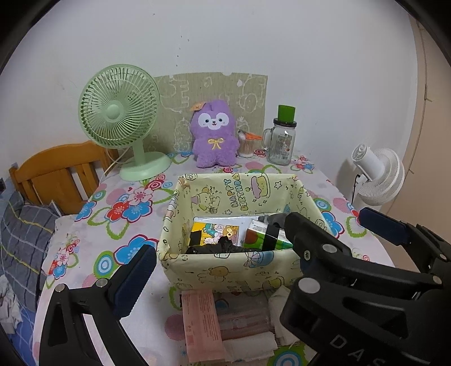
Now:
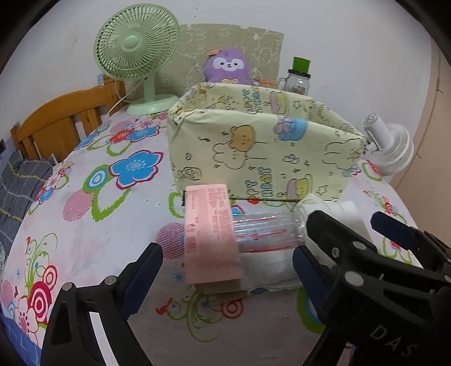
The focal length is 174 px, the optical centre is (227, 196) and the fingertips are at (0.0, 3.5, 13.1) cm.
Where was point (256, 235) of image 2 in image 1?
[236, 327]
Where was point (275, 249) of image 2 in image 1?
[250, 334]
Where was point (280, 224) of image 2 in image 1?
[254, 320]
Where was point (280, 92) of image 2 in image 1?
[261, 176]
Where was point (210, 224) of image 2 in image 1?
[202, 326]
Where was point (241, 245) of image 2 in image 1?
[224, 336]
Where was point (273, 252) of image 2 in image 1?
[249, 337]
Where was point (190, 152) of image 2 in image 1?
[180, 278]
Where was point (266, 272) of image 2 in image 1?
[242, 351]
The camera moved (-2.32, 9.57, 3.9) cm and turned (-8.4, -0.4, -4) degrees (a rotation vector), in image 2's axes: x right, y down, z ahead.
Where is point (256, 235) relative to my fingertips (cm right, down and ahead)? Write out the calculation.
Match in image 1: (236, 327)
Lens distortion: too large to triangulate
Estimated depth ~ 14.2 cm
Right of the camera = (x - centre x) * depth / focal length = (256 - 227) * 14.2 / 174 = 2.4 cm
Down from the camera = (y - centre y) * depth / focal length = (235 - 196) * 14.2 / 174 = 3.2 cm
Offset = (right, down, depth) - fingertips = (2.4, 3.2, 14.2) - (0.0, 3.5, 13.1) = (2.4, -0.3, 1.1) cm
Would the fingertips close on that exact spot? maybe
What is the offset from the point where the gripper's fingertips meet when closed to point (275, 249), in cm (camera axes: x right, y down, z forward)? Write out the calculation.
Match in image 1: (250, 334)
Lens distortion: too large to triangulate
Estimated depth ~ 13.7 cm
Right of the camera ~ 4.1 cm
Down from the camera ~ 4.4 cm
Offset = (right, down, depth) - fingertips = (4.1, 4.4, 13.7) - (0.0, 3.5, 13.1) = (4.1, 0.9, 0.6) cm
Would the fingertips close on that exact spot? maybe
